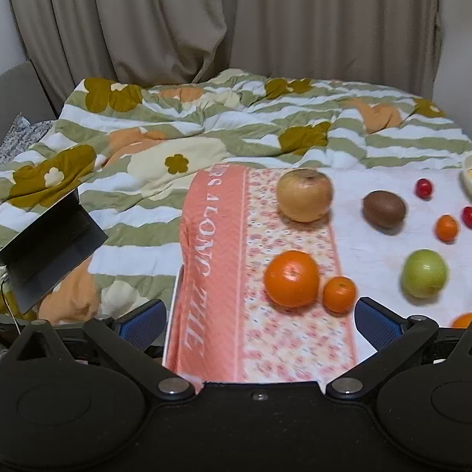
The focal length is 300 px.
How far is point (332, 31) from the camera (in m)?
1.17
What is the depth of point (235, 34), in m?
1.17
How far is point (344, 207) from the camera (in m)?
0.40
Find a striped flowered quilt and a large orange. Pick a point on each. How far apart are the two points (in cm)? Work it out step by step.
Striped flowered quilt: at (133, 145), depth ≈ 82.8 cm
Large orange: at (292, 277), depth ≈ 27.9 cm
Difference in the image plane ≈ 53.3 cm
Depth difference = 82.8 - 27.9 = 54.9 cm
Straight-line distance = sqrt(difference in the image plane^2 + depth difference^2) = sqrt(53.3^2 + 54.9^2) = 76.5 cm
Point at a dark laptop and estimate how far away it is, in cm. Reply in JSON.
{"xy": [65, 236], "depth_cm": 64.1}
